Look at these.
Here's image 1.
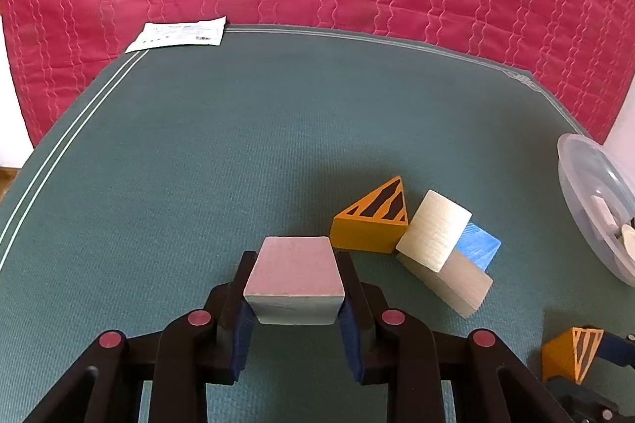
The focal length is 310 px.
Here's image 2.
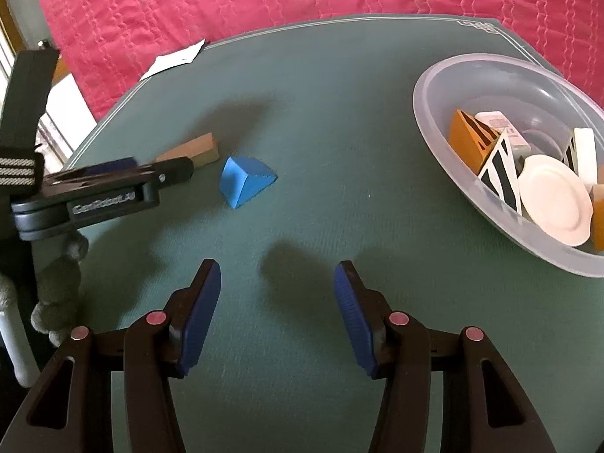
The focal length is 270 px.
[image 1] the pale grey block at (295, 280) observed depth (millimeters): 97
